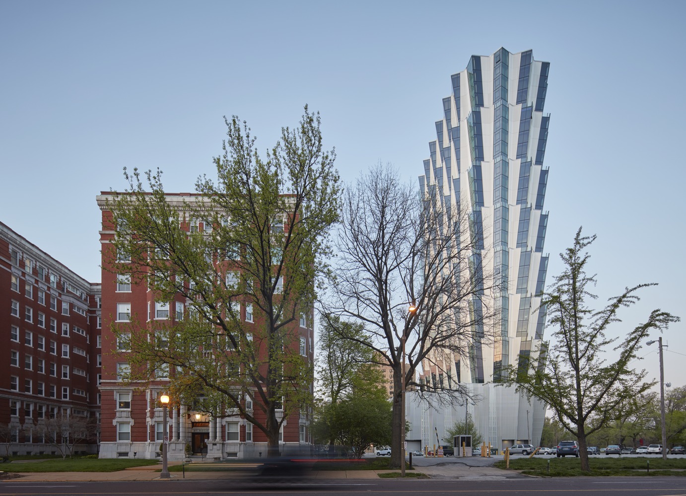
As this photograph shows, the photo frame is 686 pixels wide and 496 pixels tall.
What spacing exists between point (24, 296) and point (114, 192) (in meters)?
46.5

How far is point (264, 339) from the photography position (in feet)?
116

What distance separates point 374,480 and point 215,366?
10.4 meters

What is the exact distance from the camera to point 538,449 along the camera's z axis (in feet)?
242

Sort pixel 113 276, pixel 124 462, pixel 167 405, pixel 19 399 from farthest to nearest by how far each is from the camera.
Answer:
pixel 19 399 > pixel 113 276 > pixel 124 462 > pixel 167 405

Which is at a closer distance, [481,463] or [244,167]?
[244,167]

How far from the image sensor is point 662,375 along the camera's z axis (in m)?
53.8

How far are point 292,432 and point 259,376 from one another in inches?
1013

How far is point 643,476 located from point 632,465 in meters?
6.66

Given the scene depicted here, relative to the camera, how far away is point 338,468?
103ft

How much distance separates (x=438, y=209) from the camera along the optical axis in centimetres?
4056

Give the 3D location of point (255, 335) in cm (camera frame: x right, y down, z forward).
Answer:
(-527, 527, 3859)

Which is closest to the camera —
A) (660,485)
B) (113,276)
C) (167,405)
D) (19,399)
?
(660,485)

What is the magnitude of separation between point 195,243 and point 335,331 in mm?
9409

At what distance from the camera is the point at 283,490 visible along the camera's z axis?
2328cm

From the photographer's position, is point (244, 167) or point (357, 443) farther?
point (357, 443)

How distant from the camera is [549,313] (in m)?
38.1

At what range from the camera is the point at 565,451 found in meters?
63.5

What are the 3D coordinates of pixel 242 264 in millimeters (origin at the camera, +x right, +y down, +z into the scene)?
(-5738, 925, 36562)

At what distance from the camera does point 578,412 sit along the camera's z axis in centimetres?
3612

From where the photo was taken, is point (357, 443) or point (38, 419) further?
point (38, 419)

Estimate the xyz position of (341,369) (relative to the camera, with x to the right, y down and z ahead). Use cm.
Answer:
(-11, 1064, 5566)

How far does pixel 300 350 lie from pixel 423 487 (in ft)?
112
